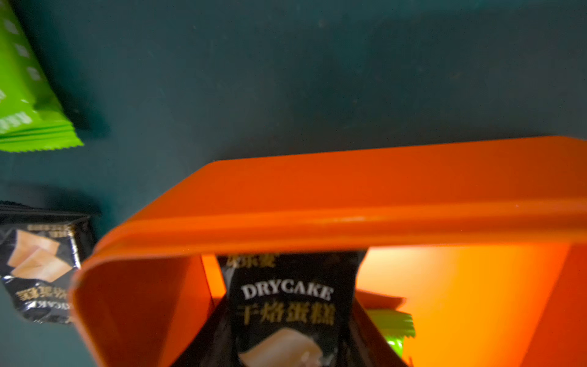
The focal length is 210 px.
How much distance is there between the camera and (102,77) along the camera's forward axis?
88 mm

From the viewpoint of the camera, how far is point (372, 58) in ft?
0.256

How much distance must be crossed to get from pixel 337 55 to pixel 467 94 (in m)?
0.053

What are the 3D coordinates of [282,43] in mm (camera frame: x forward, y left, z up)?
(79, 3, 49)

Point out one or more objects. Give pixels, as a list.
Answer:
- black cookie packet (286, 292)

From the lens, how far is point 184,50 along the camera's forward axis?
82mm

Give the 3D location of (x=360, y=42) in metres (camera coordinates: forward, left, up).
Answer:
(0.077, -0.026, 0.048)

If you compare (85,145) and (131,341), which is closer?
(131,341)

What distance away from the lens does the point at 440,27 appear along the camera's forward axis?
7.3cm

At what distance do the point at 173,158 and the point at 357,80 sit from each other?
0.088m

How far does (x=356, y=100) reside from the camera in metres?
0.083

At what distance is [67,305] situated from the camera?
114 millimetres

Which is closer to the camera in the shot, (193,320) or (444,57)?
(444,57)

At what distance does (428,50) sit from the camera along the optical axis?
0.249 ft

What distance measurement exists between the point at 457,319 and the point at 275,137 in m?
0.136

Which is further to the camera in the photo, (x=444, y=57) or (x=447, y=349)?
(x=447, y=349)

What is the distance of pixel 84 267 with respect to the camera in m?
0.048

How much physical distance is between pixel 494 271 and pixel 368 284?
61 millimetres
